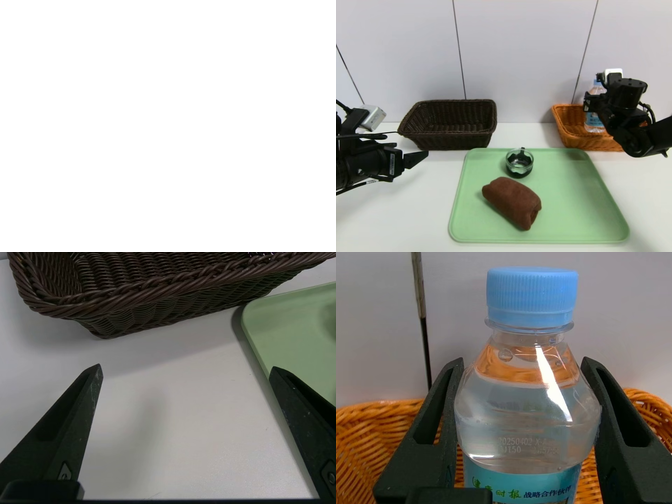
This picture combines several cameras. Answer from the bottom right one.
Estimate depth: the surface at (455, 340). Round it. It's roughly 18 centimetres from the lens.
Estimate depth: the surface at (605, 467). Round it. It's roughly 9 centimetres from the lens.
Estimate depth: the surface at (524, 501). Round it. It's roughly 10 centimetres from the lens.
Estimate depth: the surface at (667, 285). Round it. It's roughly 19 centimetres from the lens.
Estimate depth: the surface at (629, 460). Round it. It's roughly 8 centimetres from the lens.
